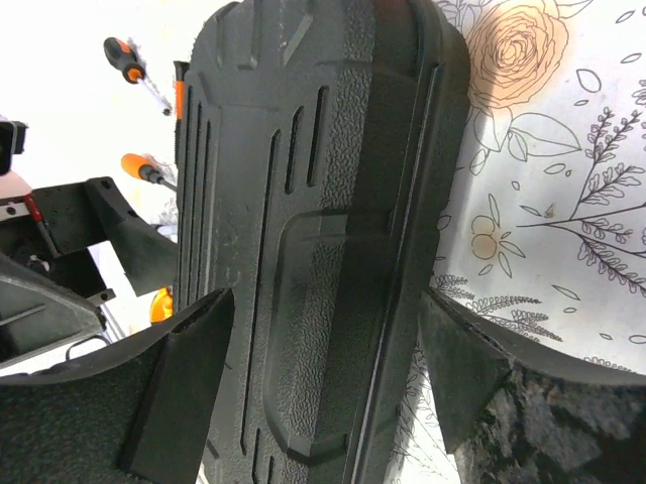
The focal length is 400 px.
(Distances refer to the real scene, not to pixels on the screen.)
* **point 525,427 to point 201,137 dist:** 6.9 inches
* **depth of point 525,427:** 2.7 inches
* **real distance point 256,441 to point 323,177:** 4.6 inches
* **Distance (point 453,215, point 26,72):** 31.5 inches
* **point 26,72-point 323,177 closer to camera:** point 323,177
